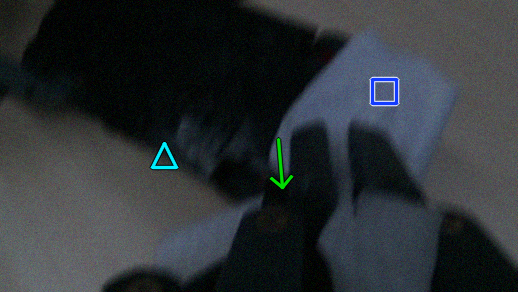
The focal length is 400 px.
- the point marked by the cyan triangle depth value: 14.1 centimeters
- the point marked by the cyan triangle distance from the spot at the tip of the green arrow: 6.8 centimeters
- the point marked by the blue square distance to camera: 10.2 centimeters
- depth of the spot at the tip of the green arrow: 8.5 centimeters
